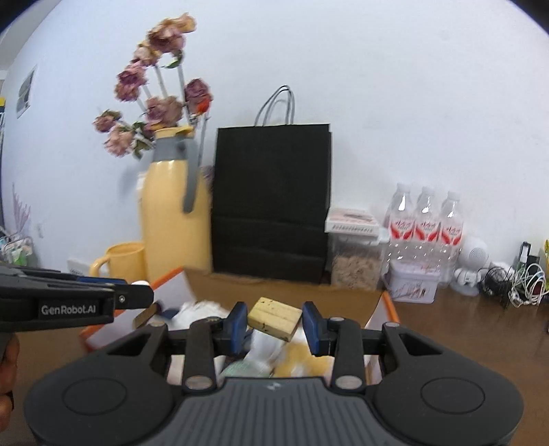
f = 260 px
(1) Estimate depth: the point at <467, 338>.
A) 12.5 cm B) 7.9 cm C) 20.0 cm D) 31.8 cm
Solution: D
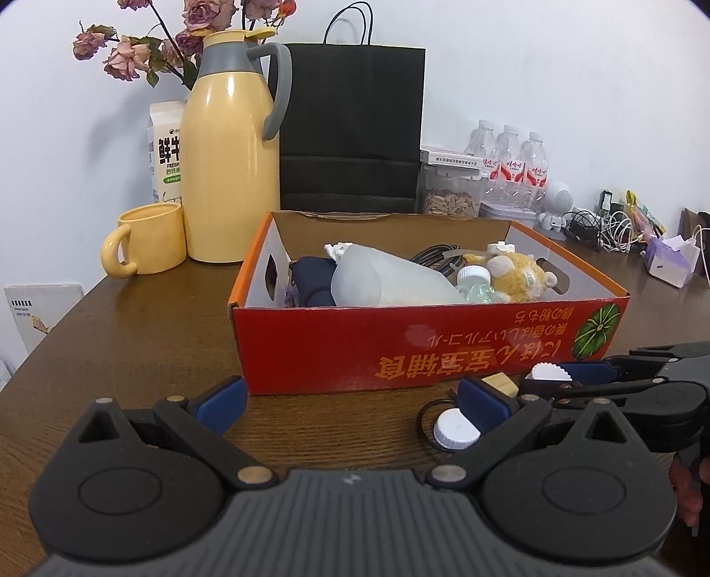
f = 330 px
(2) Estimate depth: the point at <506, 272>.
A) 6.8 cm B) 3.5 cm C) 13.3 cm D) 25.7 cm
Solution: D
